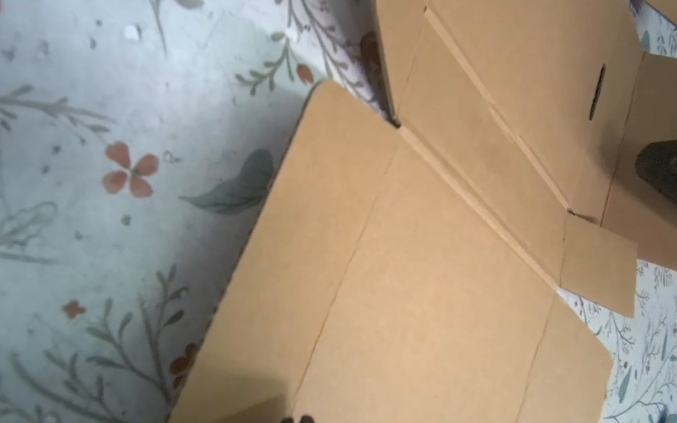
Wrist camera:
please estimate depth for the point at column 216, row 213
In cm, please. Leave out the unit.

8.9

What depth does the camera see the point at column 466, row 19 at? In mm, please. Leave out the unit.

155

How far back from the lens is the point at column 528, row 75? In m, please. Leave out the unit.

0.187

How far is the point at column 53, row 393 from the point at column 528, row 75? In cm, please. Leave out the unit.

22.0

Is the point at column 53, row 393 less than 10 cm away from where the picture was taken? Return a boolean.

True

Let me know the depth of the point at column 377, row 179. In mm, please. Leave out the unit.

116

